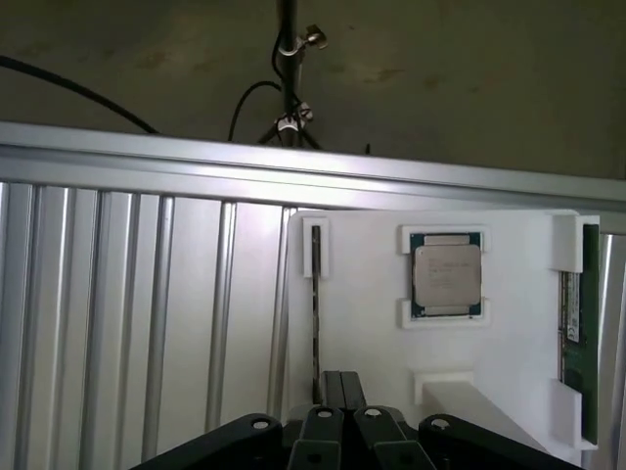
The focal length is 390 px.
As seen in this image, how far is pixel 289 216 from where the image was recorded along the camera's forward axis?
9.97 inches

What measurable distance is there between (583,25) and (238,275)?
1454 millimetres

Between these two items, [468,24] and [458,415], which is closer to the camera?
[458,415]

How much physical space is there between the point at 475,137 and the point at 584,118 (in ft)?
1.164

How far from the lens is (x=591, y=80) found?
1.174 metres

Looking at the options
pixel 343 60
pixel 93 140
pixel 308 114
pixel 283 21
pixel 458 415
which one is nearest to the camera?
pixel 458 415

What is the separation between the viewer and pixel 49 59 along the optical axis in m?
1.080

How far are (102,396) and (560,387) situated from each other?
296mm

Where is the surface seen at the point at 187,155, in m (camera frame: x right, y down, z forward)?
(-0.080, -0.054, 0.247)

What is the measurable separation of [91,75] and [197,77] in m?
0.298

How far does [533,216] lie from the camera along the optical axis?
0.252 metres

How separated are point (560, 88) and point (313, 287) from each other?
4.290 feet

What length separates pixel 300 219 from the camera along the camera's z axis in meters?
0.241

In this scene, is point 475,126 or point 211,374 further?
point 475,126

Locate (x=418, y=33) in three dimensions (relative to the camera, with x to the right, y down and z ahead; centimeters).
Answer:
(31.7, -61.5, 114.2)

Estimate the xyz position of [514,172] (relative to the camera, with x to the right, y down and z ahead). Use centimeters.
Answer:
(13.8, -4.5, 25.9)

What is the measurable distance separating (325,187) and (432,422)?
173 millimetres

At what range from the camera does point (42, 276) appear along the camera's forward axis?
0.798 ft

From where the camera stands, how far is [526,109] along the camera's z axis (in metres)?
1.157

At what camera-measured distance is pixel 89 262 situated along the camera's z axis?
0.245 m

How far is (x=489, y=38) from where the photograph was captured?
1.157 metres

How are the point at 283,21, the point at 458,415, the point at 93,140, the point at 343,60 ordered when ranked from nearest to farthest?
the point at 458,415 → the point at 93,140 → the point at 283,21 → the point at 343,60
